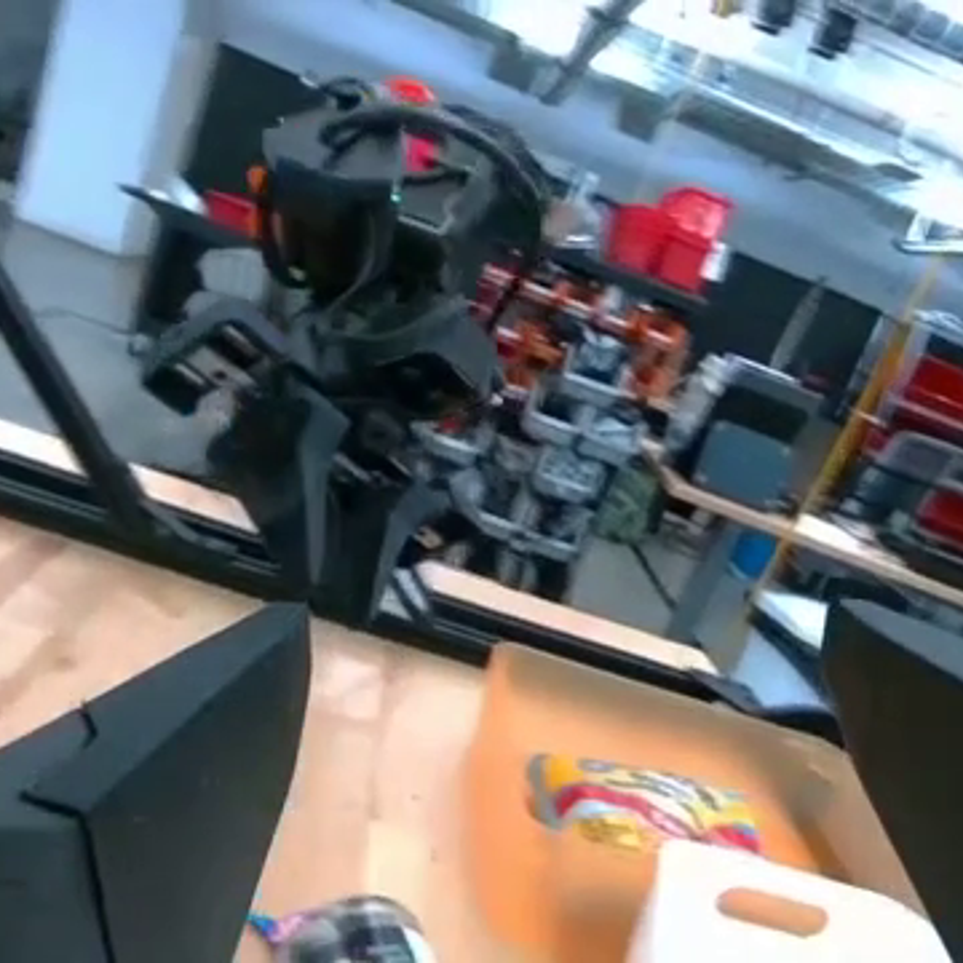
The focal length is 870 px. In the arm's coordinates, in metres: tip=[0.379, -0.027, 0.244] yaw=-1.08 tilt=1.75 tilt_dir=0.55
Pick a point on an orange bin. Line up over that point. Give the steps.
Orange bin: pixel (563, 884)
Where the gripper would land: below the picture
Gap right in the picture ≈ 0.096 m
Gap up in the picture ≈ 0.246 m
Picture right, in the arm's axes = (cos(yaw), sin(yaw)) = (cos(-1.08), sin(-1.08)) = (0.471, -0.882)
Picture up, in the arm's axes = (-sin(yaw), cos(yaw)) = (0.882, 0.471)
Move = gap right × picture right + gap up × picture up = 0.096 × (0.471, -0.882) + 0.246 × (0.882, 0.471) = (0.262, 0.031) m
New position = tip + move = (0.379, -0.027) + (0.262, 0.031) = (0.641, 0.004) m
Length of the move = √(0.262² + 0.031²) = 0.264 m
Lined up before moving (within 0.02 m)? 0.264 ≥ 0.02, so no
